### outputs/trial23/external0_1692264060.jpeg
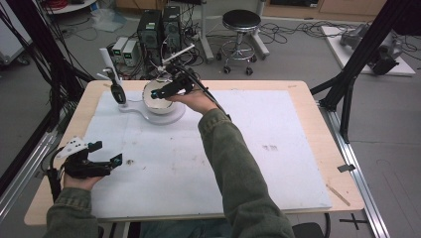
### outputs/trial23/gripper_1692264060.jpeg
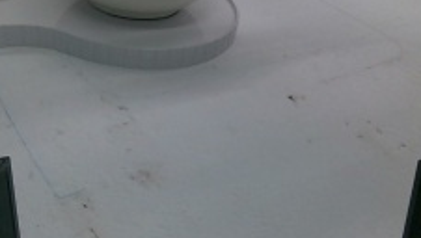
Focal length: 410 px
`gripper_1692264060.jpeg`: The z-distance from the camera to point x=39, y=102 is twenty-three centimetres.
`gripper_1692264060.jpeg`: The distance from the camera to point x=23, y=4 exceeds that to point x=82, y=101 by five centimetres.
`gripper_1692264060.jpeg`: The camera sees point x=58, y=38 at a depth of twenty-seven centimetres.
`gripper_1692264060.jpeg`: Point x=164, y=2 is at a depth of twenty-nine centimetres.
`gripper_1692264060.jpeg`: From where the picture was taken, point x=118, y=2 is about twenty-eight centimetres away.
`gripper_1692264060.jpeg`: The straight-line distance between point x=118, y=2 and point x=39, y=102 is nine centimetres.
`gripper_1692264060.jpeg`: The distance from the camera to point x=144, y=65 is twenty-eight centimetres.
